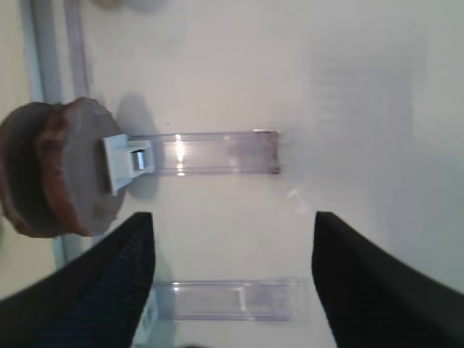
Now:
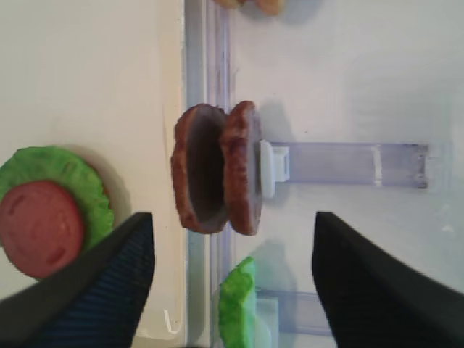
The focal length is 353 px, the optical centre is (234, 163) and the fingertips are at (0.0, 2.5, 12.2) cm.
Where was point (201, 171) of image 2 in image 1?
[31, 176]
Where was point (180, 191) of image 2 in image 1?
[4, 199]
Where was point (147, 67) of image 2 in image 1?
out of view
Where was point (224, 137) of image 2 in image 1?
[38, 141]
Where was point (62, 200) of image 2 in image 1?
out of view
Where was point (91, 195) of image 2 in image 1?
out of view
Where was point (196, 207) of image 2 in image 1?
[27, 213]
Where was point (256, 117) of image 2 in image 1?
[101, 113]
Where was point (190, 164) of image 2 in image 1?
[11, 170]
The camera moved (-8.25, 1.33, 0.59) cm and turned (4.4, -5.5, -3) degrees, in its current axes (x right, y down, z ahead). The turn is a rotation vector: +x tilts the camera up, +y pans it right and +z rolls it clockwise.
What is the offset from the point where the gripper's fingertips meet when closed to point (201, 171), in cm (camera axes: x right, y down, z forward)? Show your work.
Same point in image 1: (31, 176)
Lens distortion: small
With the camera's turn undone = (31, 176) rotated by (-4.4, 5.5, 3) degrees = (72, 193)
Parallax in x = 72 - 201 = -129 px
Pixels from centre = 72 - 234 = -162 px
Depth = (focal length · move right - pixels from centre · move ahead) / parallax = (353 · (-8.25) - (-162) · 0.59) / (-129) = (-2912.25 - (-95.58)) / (-129) = -2816.67 / (-129) = 21.8 cm
Right of the camera = (x - centre x) · depth / focal length = (201 - 234) · 21.8 / 353 = -2.0 cm
Down from the camera = (y - centre y) · depth / focal length = (171 - 163) · 21.8 / 353 = 0.5 cm
From the fingertips = (right, down, depth) - fingertips = (-2.0, 0.5, 21.8) - (0.0, 2.5, 12.2) = (-2.0, -2.0, 9.6) cm
Is that point where the fingertips would close? no
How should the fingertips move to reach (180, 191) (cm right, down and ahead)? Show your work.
Same point in image 1: (4, 199)
Lens distortion: small
With the camera's turn undone = (4, 199) rotated by (-4.4, 5.5, 3) degrees = (46, 213)
Parallax in x = 46 - 180 = -134 px
Pixels from centre = 46 - 234 = -188 px
Depth = (focal length · move right - pixels from centre · move ahead) / parallax = (353 · (-8.25) - (-188) · 0.59) / (-134) = (-2912.25 - (-110.92)) / (-134) = -2801.33 / (-134) = 20.9 cm
Right of the camera = (x - centre x) · depth / focal length = (180 - 234) · 20.9 / 353 = -3.2 cm
Down from the camera = (y - centre y) · depth / focal length = (191 - 163) · 20.9 / 353 = 1.7 cm
From the fingertips = (right, down, depth) - fingertips = (-3.2, 1.7, 20.9) - (0.0, 2.5, 12.2) = (-3.2, -0.8, 8.7) cm
Is that point where the fingertips would close? no
